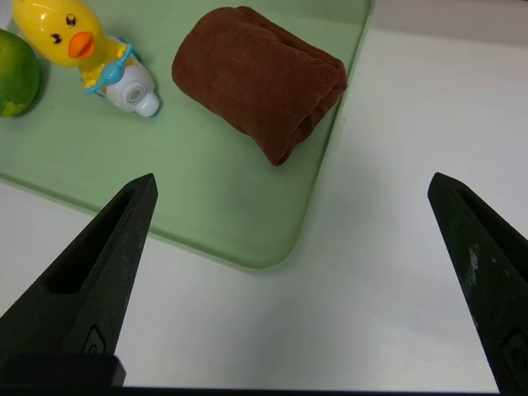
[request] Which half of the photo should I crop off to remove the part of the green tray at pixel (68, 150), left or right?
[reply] left
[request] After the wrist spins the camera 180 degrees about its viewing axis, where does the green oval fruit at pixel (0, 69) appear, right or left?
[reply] right
